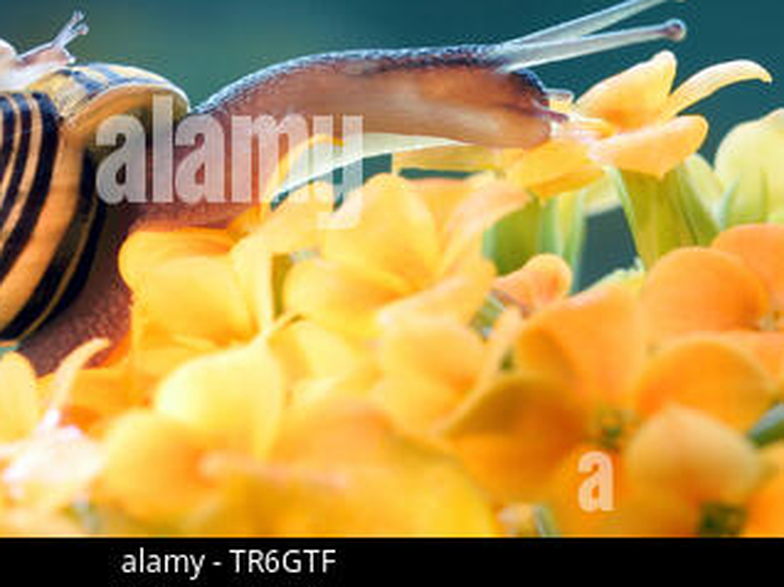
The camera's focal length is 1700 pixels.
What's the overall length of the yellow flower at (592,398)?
17mm
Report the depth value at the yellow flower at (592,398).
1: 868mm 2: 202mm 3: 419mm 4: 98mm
4: 98mm
